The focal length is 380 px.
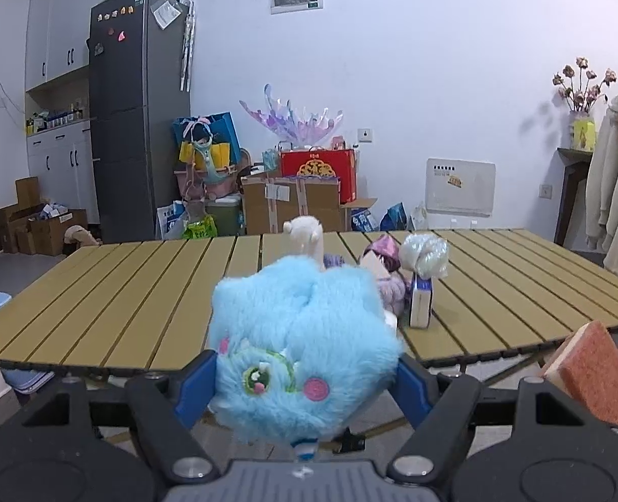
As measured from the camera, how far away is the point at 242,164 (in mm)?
2483

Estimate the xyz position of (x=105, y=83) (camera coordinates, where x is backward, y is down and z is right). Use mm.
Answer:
(-2102, -1138, -1363)

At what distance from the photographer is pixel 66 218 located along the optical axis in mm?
2600

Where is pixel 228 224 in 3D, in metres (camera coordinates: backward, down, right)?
(-2.395, -0.174, -0.515)

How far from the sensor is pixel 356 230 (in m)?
2.295

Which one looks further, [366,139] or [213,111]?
[213,111]

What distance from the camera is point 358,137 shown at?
2.343 meters

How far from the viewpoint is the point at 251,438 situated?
13.5 cm

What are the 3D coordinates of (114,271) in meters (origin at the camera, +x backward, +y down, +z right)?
(-0.680, 0.039, -0.384)

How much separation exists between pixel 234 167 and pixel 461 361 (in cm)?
225.0

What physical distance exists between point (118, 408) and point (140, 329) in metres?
0.424

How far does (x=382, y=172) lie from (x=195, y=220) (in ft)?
4.042

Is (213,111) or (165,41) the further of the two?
(213,111)

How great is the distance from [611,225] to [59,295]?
1510mm

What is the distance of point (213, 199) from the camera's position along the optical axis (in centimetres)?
239.4

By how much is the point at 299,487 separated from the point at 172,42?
111.23 inches

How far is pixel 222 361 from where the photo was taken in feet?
0.448

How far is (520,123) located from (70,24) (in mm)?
3543

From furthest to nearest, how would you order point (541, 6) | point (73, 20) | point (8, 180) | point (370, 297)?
1. point (8, 180)
2. point (73, 20)
3. point (541, 6)
4. point (370, 297)

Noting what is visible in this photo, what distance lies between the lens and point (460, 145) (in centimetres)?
217.8

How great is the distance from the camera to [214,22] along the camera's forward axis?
7.699 feet

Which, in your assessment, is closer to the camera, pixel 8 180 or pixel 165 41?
pixel 165 41

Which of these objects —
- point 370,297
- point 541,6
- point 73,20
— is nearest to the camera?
point 370,297
